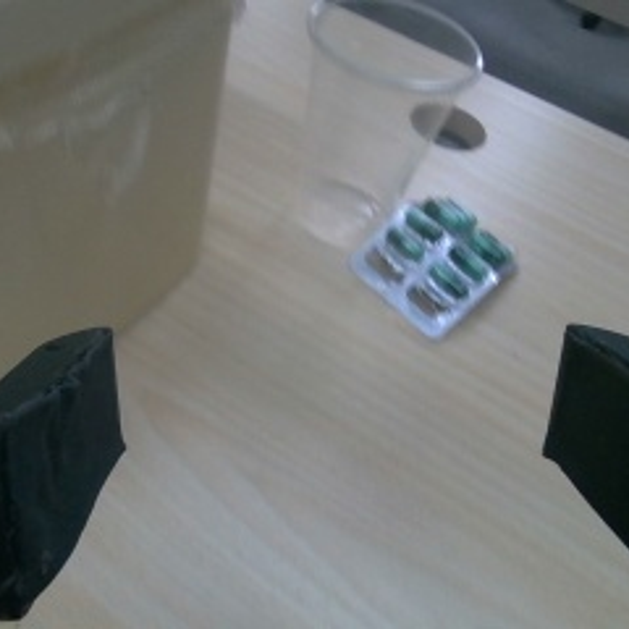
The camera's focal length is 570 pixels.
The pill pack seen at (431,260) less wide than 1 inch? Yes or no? no
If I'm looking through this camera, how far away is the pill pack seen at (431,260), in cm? It's 26.8 centimetres away.
